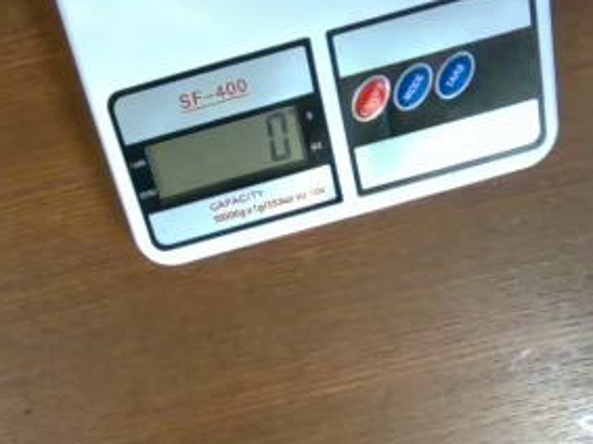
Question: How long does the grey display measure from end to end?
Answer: approx. 0.051 meters

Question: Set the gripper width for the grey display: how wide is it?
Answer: approx. 0.017 meters

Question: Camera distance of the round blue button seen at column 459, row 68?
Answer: approx. 0.225 meters

